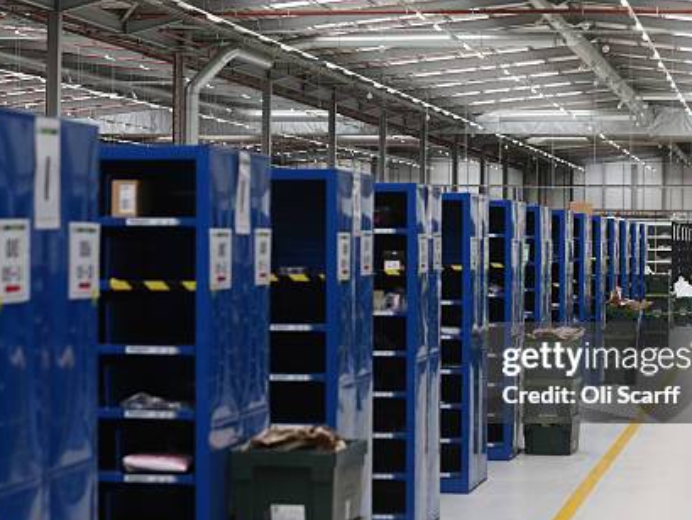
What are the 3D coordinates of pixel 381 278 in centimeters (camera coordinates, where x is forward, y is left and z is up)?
(1215, -27, -14)

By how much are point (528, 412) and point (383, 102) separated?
1822 cm

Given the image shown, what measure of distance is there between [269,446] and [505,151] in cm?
4103

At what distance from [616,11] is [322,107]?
1132cm

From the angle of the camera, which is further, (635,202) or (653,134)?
(635,202)

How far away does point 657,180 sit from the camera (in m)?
55.4

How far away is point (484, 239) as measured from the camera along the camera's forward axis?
13598 mm

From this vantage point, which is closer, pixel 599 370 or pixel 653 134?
pixel 599 370

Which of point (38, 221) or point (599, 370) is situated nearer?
point (38, 221)

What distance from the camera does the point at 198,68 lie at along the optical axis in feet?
82.0

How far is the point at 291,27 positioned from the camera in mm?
22820

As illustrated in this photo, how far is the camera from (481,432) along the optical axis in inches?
540

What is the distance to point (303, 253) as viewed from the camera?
33.6ft

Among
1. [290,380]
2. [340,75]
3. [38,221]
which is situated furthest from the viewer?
[340,75]

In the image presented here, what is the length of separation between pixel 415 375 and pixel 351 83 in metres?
18.2

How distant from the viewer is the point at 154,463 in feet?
25.4

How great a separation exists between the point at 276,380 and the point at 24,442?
389cm

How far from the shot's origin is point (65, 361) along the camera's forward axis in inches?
241

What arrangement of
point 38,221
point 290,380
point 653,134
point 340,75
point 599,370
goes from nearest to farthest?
point 38,221 < point 290,380 < point 599,370 < point 340,75 < point 653,134

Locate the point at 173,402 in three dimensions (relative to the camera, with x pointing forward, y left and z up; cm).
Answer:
(784, 83, -69)

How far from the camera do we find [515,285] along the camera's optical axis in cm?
1531

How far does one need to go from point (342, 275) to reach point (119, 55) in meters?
16.1

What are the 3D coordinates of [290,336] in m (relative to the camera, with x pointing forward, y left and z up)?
(10.24, 0.35, -0.48)
